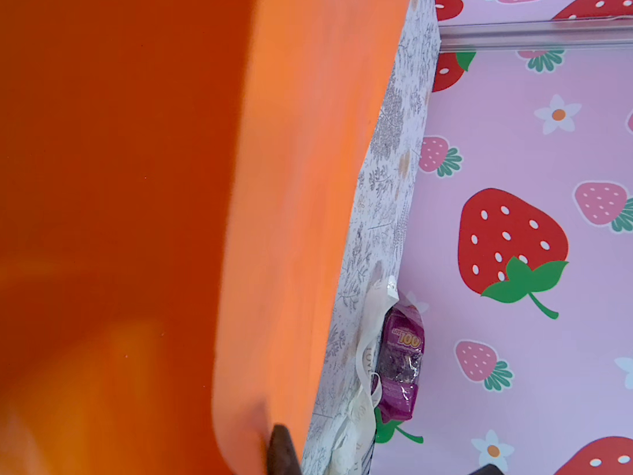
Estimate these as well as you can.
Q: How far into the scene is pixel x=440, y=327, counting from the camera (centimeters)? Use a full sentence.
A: The estimated depth of pixel x=440, y=327 from the camera is 75.8 centimeters.
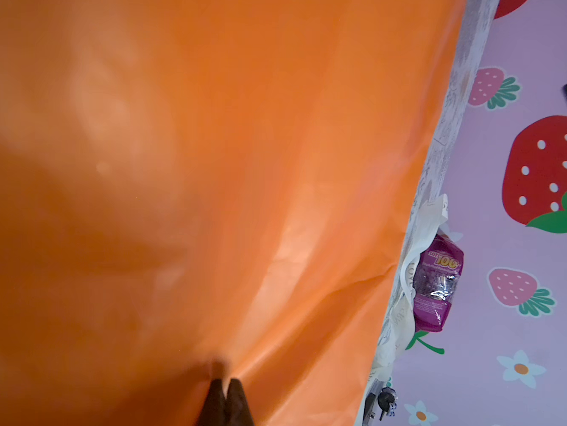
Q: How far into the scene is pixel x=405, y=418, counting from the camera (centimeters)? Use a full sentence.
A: The estimated depth of pixel x=405, y=418 from the camera is 70.7 centimeters.
